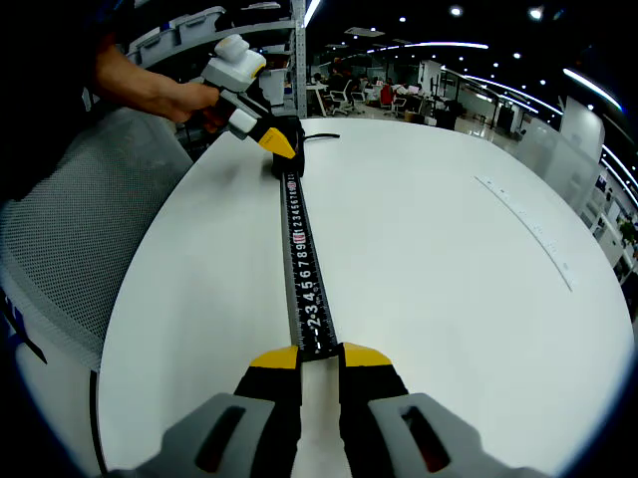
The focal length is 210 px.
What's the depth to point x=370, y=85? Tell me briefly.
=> Approximately 4.029 m.
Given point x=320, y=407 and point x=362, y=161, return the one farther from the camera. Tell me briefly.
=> It would be point x=362, y=161.
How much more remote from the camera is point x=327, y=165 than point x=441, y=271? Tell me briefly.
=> Roughly 0.150 m.
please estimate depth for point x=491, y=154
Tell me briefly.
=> Maybe 0.515 m.
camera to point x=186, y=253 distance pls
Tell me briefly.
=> Around 0.192 m.
